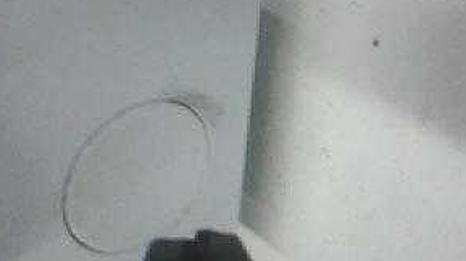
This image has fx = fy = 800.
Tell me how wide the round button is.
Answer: roughly 0.035 m
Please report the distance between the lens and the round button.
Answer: The depth is 0.162 m.
